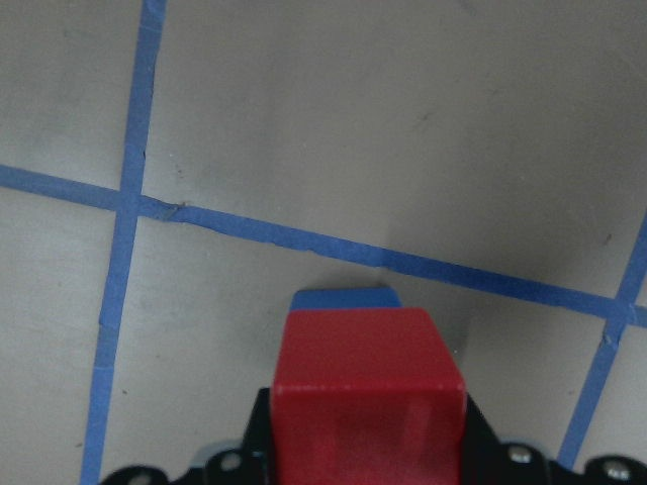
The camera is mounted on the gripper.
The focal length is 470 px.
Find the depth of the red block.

13.1 cm.

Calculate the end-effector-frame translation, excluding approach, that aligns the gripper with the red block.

Right by 0.1 cm, up by 1.6 cm.

